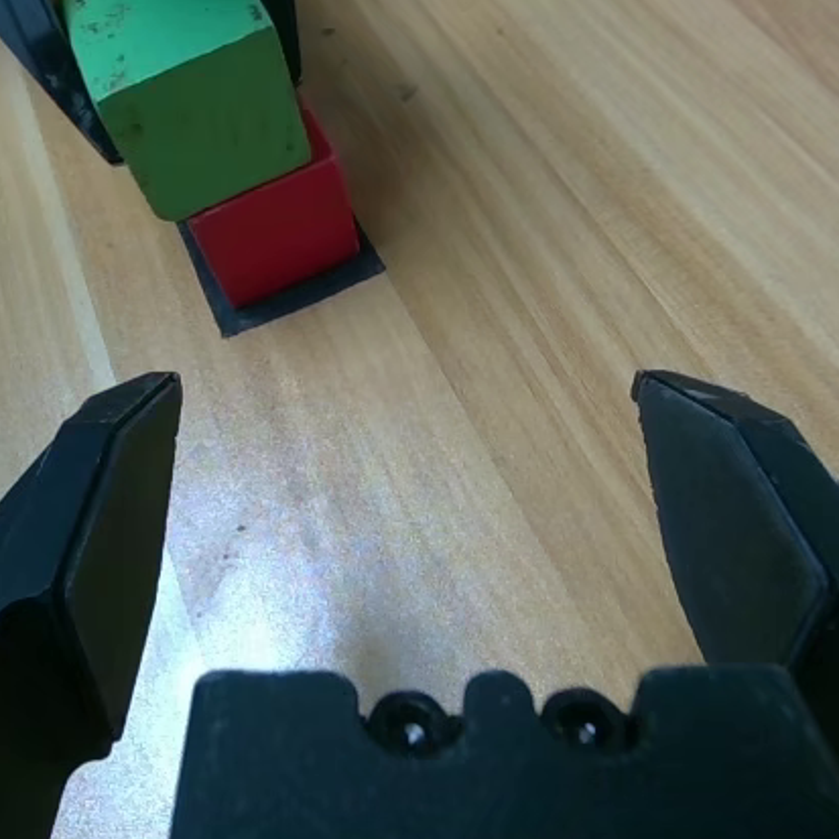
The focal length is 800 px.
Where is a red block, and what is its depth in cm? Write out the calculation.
Pixel: (287, 228)
Edges: (199, 247), (343, 175)
Apparent span = sqrt((343 - 199)**2 + (247 - 175)**2) = 161 px
Actual span ~ 3.9 cm
Distance = focal length * actual span / apparent span = 800 * 3.9 / 161 = 19.4 cm
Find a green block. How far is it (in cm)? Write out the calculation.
Pixel: (175, 43)
Edges: (101, 115), (277, 37)
Apparent span = sqrt((277 - 101)**2 + (115 - 37)**2) = 193 px
Actual span ~ 3.9 cm
Distance = focal length * actual span / apparent span = 800 * 3.9 / 193 = 16.2 cm
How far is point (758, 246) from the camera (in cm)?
20.1
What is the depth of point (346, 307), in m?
0.214
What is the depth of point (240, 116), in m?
0.172
